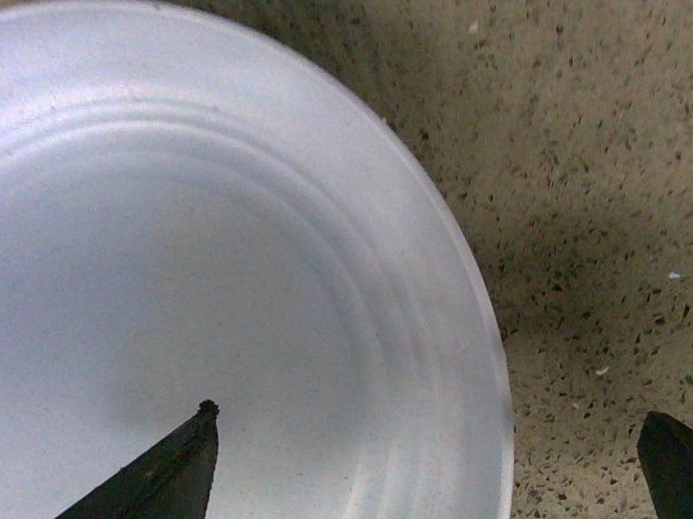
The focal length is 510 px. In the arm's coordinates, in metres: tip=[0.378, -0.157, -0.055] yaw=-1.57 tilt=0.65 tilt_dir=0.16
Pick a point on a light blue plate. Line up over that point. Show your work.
Light blue plate: at (166, 257)
Where the gripper would land: (428, 414)
Error right in the image ~ -0.075 m
Error up in the image ~ 0.042 m
Image right, in the arm's axes = (cos(yaw), sin(yaw)) = (cos(-1.57), sin(-1.57)) = (0.001, -1.000)
Image up, in the arm's axes = (-sin(yaw), cos(yaw)) = (1.000, 0.001)
Move = error right * image right + error up * image up = -0.075 * (0.001, -1.000) + 0.042 * (1.000, 0.001) = (0.042, 0.075) m
Goal = tip + move = (0.378, -0.157) + (0.042, 0.075) = (0.420, -0.082) m
Length of the move = sqrt(0.042**2 + 0.075**2) = 0.086 m
Lined up to begin with (within 0.02 m)? 0.086 >= 0.02, so no
